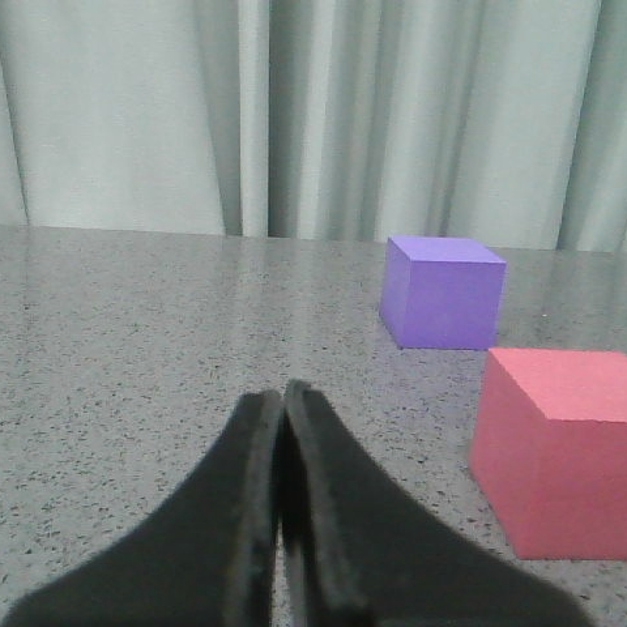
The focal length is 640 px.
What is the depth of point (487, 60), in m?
0.649
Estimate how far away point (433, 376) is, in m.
0.376
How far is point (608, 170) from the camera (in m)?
0.663
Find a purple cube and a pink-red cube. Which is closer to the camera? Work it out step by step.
Purple cube: at (443, 281), depth ≈ 40.0 cm
Pink-red cube: at (583, 460), depth ≈ 22.5 cm
Compare the depths: 22.5 < 40.0
Answer: pink-red cube
